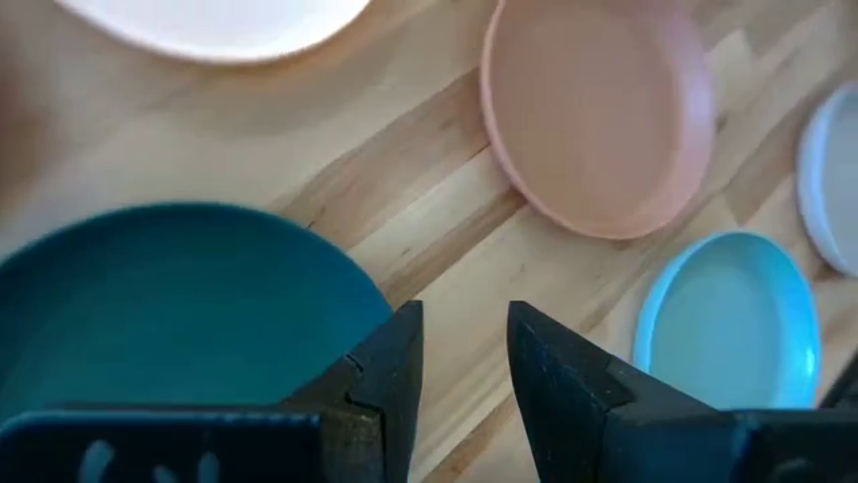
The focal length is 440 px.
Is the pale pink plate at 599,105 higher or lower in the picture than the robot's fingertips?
In the picture, the pale pink plate at 599,105 appears higher than the robot's fingertips.

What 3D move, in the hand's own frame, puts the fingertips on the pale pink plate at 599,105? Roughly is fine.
The arm brings its fingertips to the pale pink plate at 599,105 by translating the gripper 10 cm right, 4 cm up and 22 cm forward.

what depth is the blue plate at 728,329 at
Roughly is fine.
The camera is separated from the blue plate at 728,329 by 34 cm.

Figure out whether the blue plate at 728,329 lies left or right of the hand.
To reach the blue plate at 728,329, the hand has to go right.

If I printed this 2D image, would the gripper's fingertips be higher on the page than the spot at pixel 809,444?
Yes.

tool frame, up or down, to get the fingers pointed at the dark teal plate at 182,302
For pointing at the dark teal plate at 182,302, the required vertical shift in the end effector's frame is down.

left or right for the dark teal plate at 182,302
The dark teal plate at 182,302 is positioned to the gripper's left.

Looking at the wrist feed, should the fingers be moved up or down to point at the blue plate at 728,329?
In the wrist camera frame, the gripper points at the blue plate at 728,329 by going down.

